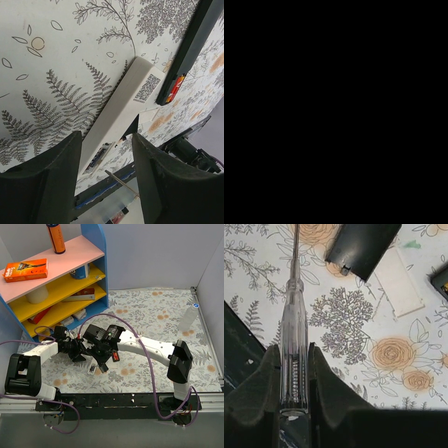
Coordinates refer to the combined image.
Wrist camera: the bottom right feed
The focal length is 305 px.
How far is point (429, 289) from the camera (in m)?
0.252
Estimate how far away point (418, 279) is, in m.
0.250
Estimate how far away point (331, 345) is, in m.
0.298
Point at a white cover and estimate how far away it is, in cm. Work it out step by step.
Pixel: (398, 283)
Opposite edges: (383, 289), (409, 276)
Size in the image = √((409 − 383)² + (289 − 276)²) = 29 px
True size ≈ 2.4 cm
Depth = focal length × true size ÷ size in the image = 305 × 2.4 ÷ 29 = 25.2 cm
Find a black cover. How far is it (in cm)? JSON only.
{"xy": [363, 235], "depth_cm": 23.1}
